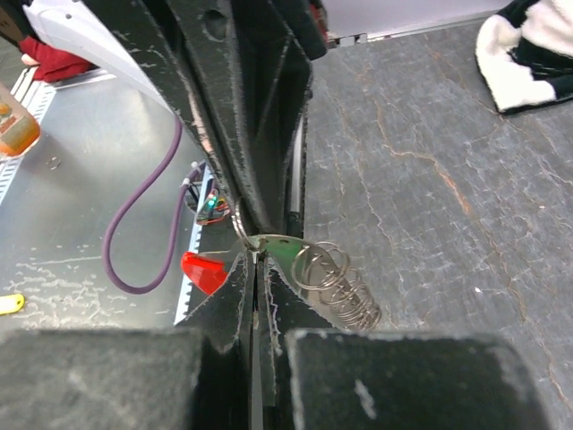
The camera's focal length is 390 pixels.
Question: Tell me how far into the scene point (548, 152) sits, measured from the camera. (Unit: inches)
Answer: 16.1in.

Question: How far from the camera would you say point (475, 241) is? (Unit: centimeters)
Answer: 37.8cm.

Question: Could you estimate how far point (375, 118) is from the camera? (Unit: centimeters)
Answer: 48.2cm.

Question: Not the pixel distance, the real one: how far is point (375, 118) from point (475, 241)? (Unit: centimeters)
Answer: 19.1cm.

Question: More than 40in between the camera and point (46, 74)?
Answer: No.

